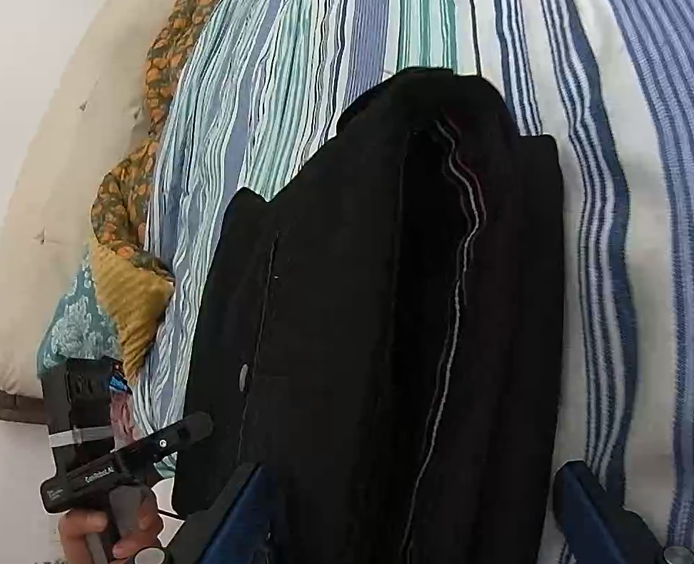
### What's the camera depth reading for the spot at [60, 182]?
97.3 cm.

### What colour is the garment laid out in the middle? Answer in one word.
Black

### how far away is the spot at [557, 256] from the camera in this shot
12.4 cm.

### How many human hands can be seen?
One hand can be seen, at the lower left.

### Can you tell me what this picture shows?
A dark garment is laid out on a striped cloth, with a hand holding a black device at the lower left and gripper jaws at the bottom edge.

